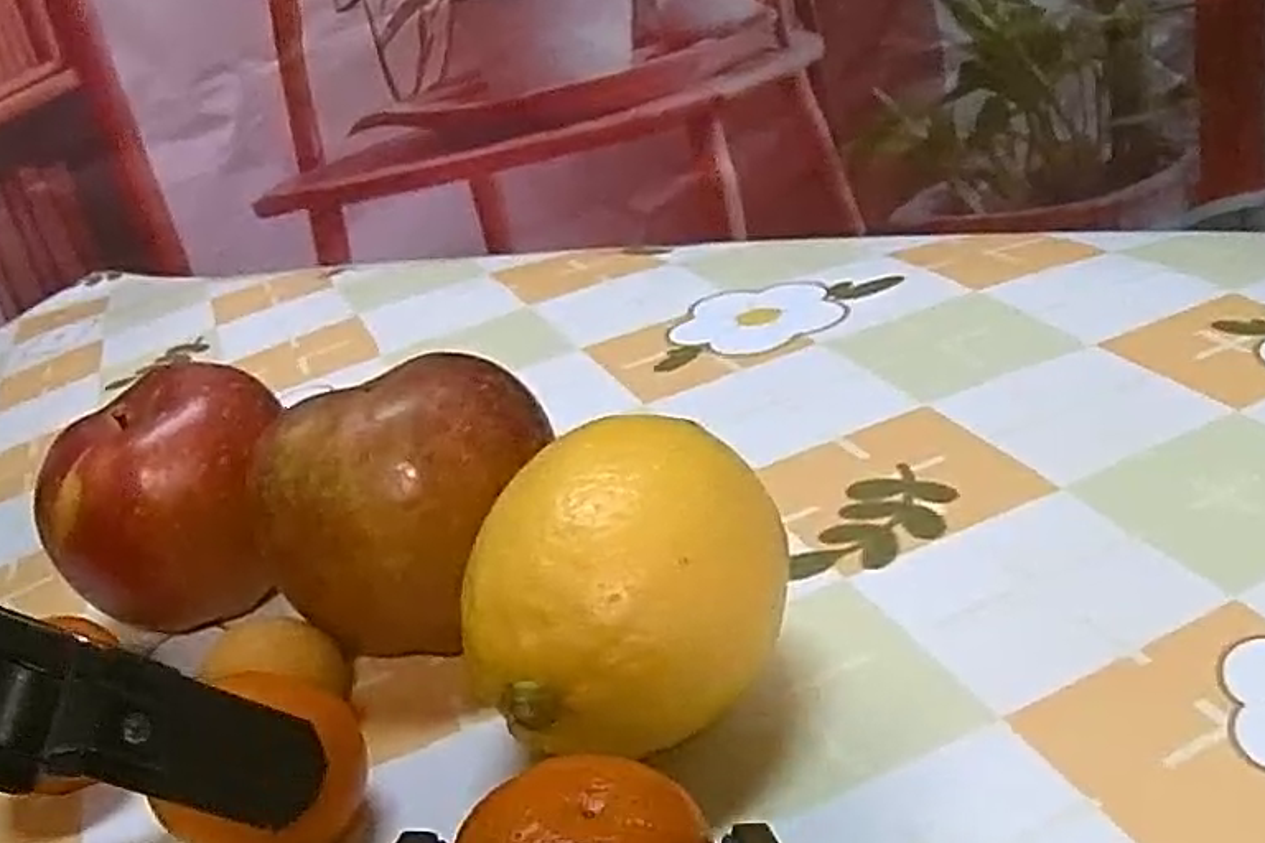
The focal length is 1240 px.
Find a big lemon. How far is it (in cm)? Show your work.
Pixel: (626, 572)
Endpoints: (464, 576), (785, 594)
Apparent size = √((785 - 464)² + (594 - 576)²) = 322 px
True size ≈ 5.3 cm
Depth = focal length × true size / apparent size = 1240 × 5.3 / 322 = 20.4 cm
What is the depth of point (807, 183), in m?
0.976
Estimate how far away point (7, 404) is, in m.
0.507
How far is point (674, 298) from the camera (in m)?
0.408
